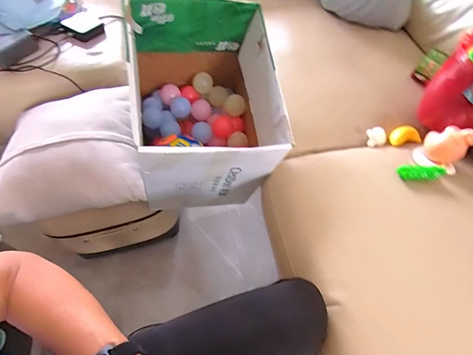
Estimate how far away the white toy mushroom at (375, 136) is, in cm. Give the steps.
Edge pixels: (366, 136), (386, 136)
Real span ≈ 4.5 cm
Span in the image = 386 - 366 = 20 px
Focal length ≈ 290 px
Depth = focal length * real span / span in the image = 290 * 4.5 / 20 = 65.2 cm
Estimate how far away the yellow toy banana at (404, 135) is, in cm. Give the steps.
Edge pixels: (388, 138), (419, 133)
Real span ≈ 7.2 cm
Span in the image = sqrt((419 - 388)^2 + (138 - 133)^2) = 31 px
Depth = focal length * real span / span in the image = 290 * 7.2 / 31 = 67.4 cm
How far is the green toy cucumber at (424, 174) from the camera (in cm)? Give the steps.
Edge pixels: (396, 172), (447, 172)
Real span ≈ 9.7 cm
Span in the image = 447 - 396 = 51 px
Depth = focal length * real span / span in the image = 290 * 9.7 / 51 = 55.2 cm
